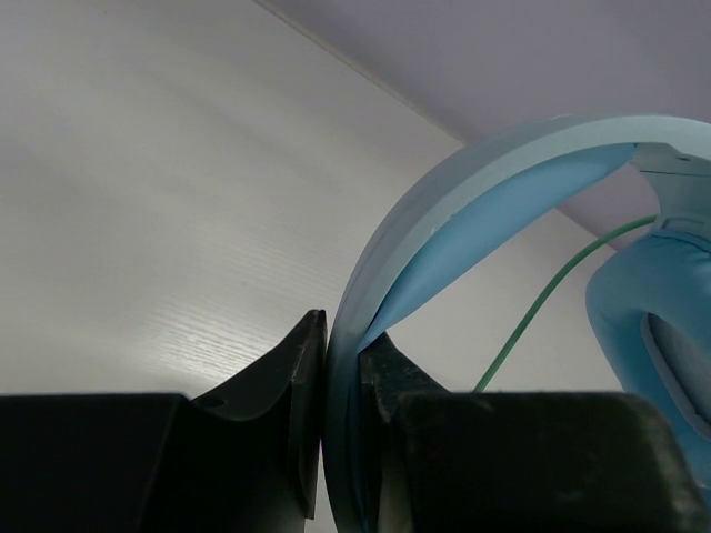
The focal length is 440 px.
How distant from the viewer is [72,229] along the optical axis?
0.938ft

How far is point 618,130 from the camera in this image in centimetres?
10.7

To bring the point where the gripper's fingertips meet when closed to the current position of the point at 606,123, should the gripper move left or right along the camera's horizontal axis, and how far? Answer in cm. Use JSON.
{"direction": "right", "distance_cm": 6.6}

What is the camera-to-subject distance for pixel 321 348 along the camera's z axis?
12.5 cm

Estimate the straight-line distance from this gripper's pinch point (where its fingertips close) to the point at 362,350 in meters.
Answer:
0.044

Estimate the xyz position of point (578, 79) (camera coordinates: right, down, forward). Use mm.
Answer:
(253, -223, 496)

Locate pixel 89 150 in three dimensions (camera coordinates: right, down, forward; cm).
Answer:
(-19.3, -8.8, 30.9)

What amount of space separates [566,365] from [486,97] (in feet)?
1.153

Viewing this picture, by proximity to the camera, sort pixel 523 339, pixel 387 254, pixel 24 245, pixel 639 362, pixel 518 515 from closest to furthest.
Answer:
pixel 518 515
pixel 387 254
pixel 639 362
pixel 24 245
pixel 523 339

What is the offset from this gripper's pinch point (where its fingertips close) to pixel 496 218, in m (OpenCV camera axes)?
(0.043, -0.031, -0.032)

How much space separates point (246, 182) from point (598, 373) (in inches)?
20.18

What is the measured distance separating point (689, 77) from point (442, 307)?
37.3cm

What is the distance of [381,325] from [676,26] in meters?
0.518

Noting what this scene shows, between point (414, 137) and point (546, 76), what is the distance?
164mm

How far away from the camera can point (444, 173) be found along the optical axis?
0.358 ft

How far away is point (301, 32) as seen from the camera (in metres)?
0.492

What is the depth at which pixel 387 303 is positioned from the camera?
109 millimetres

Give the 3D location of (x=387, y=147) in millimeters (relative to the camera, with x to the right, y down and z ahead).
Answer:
(32, -143, 494)

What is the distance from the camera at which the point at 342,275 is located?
397mm

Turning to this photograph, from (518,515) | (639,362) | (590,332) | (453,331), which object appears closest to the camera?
(518,515)

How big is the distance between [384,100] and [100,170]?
0.330 metres

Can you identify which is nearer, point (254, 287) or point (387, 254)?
point (387, 254)

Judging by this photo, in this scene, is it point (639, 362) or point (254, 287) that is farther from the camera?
point (254, 287)

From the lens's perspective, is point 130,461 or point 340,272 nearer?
point 130,461

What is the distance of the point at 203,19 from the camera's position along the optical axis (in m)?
0.407

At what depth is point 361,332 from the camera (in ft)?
0.350

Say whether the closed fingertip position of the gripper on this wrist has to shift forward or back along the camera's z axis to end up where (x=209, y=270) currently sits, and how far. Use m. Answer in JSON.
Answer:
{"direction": "forward", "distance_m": 0.180}
